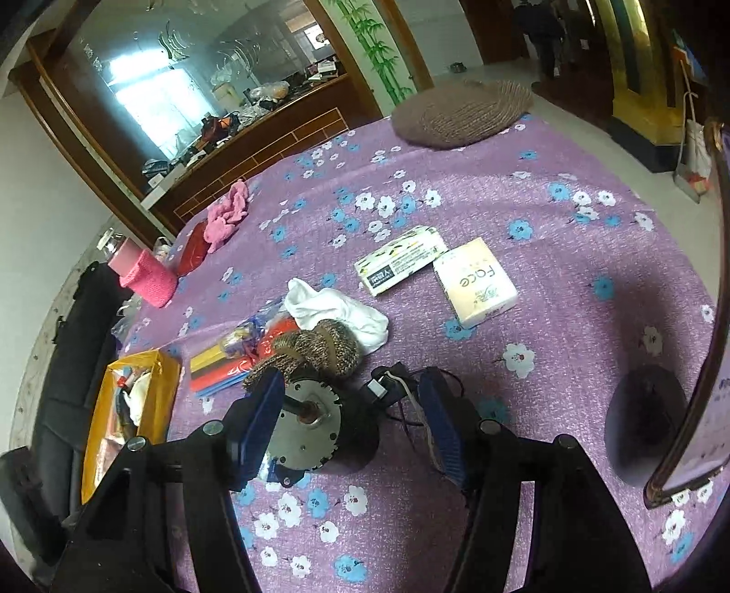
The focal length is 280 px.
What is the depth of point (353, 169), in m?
0.406
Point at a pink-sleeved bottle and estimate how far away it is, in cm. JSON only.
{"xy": [146, 273], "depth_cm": 41.3}
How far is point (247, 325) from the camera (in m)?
0.229
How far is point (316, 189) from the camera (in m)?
0.415
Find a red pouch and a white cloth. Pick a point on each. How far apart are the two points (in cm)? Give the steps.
Red pouch: pixel (192, 248), depth ≈ 49.2 cm
White cloth: pixel (338, 314), depth ≈ 19.6 cm
Offset across the image ≈ 32.5 cm
Depth offset = 49.2 − 19.6 = 29.6 cm
Total distance = √(offset across the image² + depth offset²) = √(32.5² + 29.6²) = 44.0 cm
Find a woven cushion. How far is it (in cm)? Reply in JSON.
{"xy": [461, 114], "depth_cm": 30.5}
